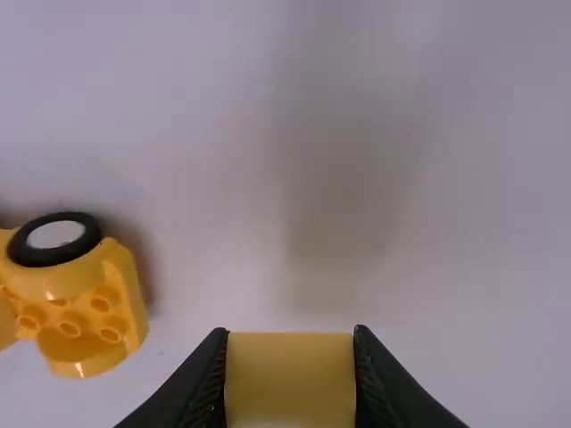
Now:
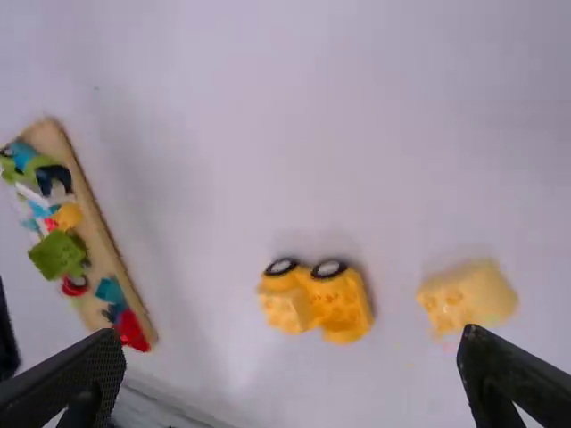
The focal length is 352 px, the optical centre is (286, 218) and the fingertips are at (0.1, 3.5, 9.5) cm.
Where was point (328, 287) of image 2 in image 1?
[55, 279]
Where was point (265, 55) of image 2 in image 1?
out of view
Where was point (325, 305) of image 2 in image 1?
[44, 307]
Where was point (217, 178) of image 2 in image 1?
out of view
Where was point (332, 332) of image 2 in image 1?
[61, 362]
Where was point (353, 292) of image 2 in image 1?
[115, 291]
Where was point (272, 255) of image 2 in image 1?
out of view
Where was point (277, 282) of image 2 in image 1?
out of view
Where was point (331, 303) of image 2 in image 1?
[60, 306]
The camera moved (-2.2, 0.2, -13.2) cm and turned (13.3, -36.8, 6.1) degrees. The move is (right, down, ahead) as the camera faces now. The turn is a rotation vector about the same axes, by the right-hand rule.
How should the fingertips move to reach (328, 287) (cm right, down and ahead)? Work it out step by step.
Match in image 1: (55, 279)
Lens distortion: small
With the camera's turn undone = (55, 279) rotated by (-13.3, 36.8, -6.1) degrees = (313, 364)
Shift in y = 364 - 287 = 77 px
Pixels from centre = 364 - 218 = 146 px
Depth = (focal length · move down - pixels from centre · move ahead) / shift = (352 · 0.2 - 146 · (-13.2)) / 77 = (70.4 - (-1927.2)) / 77 = 1997.6 / 77 = 25.9 cm
Right of the camera = (x - centre x) · depth / focal length = (328 - 286) · 25.9 / 352 = 3.1 cm
Down from the camera = (y - centre y) · depth / focal length = (287 - 218) · 25.9 / 352 = 5.1 cm
From the fingertips = (right, down, depth) - fingertips = (3.1, 5.1, 25.9) - (0.1, 3.5, 9.5) = (3.0, 1.6, 16.4) cm
Is that point where the fingertips would close? no
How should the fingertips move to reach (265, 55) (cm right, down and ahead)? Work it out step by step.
Match in image 1: out of view, so can't triangulate
Estimated depth ≈ 23.9 cm
Right of the camera = (x - centre x) · depth / focal length = (265 - 286) · 23.9 / 352 = -1.4 cm
Down from the camera = (y - centre y) · depth / focal length = (55 - 218) · 23.9 / 352 = -11.1 cm
From the fingertips = (right, down, depth) - fingertips = (-1.4, -11.1, 23.9) - (0.1, 3.5, 9.5) = (-1.5, -14.6, 14.4) cm
Is that point where the fingertips would close? no
